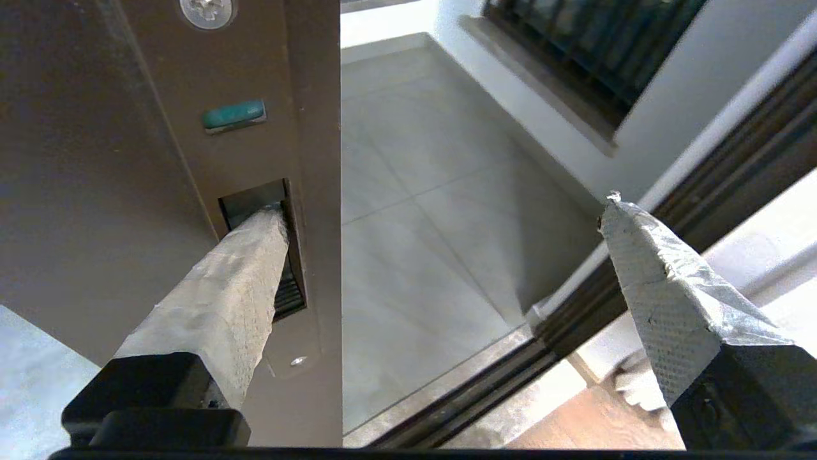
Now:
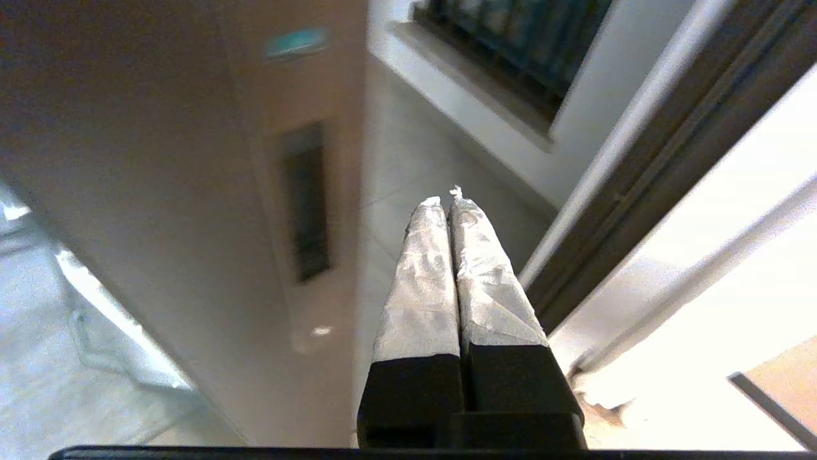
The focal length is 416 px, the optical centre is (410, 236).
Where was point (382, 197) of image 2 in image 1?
[438, 185]
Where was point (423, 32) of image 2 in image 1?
[493, 28]
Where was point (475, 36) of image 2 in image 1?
[545, 37]
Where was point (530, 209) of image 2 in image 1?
[582, 212]
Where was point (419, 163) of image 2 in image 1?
[475, 156]
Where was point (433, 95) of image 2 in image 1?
[495, 91]
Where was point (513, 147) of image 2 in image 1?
[574, 148]
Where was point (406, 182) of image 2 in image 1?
[462, 173]
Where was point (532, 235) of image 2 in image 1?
[582, 237]
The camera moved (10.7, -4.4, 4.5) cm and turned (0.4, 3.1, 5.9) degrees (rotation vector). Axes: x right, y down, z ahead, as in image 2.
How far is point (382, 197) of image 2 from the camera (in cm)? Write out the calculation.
Match in image 1: (438, 185)
Lens distortion: small
With the camera's turn undone = (438, 185) rotated by (-0.4, -3.1, -5.9) degrees = (410, 187)
Parallax in x = 410 - 382 = 28 px
Pixels from centre = 410 - 410 = 0 px
Depth = (focal length * move right - pixels from centre * move ahead) / parallax = (416 * 10.7 - 0 * 4.5) / 28 = (4451.2 - 0) / 28 = 4451.2 / 28 = 159.0 cm
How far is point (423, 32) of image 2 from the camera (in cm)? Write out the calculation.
Match in image 1: (493, 28)
Lens distortion: small
With the camera's turn undone = (493, 28) rotated by (-0.4, -3.1, -5.9) degrees = (448, 27)
Parallax in x = 448 - 423 = 25 px
Pixels from centre = 448 - 410 = 38 px
Depth = (focal length * move right - pixels from centre * move ahead) / parallax = (416 * 10.7 - 38 * 4.5) / 25 = (4451.2 - 171) / 25 = 4280.2 / 25 = 171.2 cm
